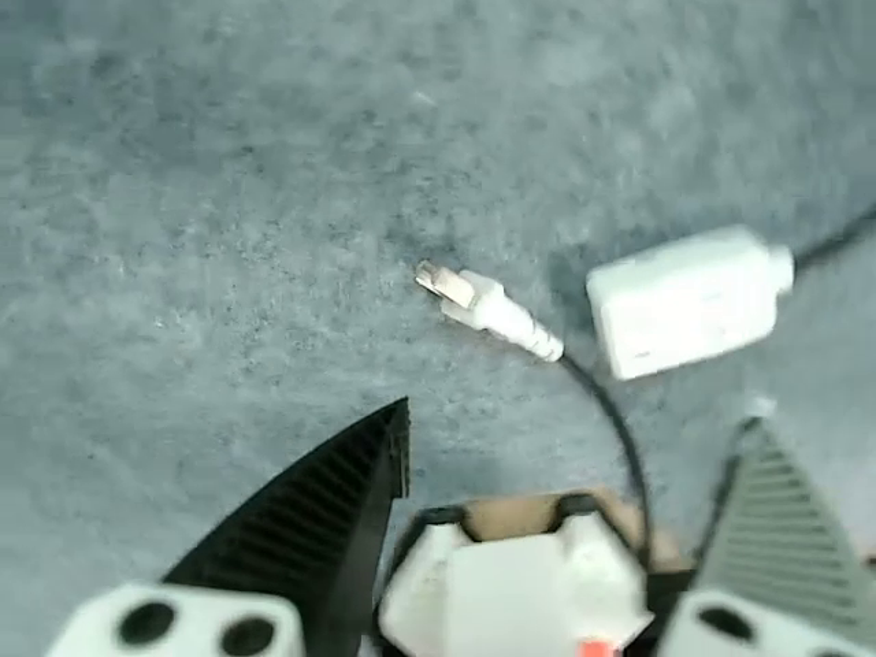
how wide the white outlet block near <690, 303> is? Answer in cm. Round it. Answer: Something like 4 cm.
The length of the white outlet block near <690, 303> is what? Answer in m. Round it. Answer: Maybe 0.06 m.
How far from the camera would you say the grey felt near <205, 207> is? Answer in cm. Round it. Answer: About 18 cm from the camera.
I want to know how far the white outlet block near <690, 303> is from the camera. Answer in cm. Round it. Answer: 17 cm, roughly.
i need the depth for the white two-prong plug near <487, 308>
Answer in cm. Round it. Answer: About 18 cm from the camera.
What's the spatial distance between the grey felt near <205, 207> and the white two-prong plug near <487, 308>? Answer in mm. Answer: Approximately 85 mm.
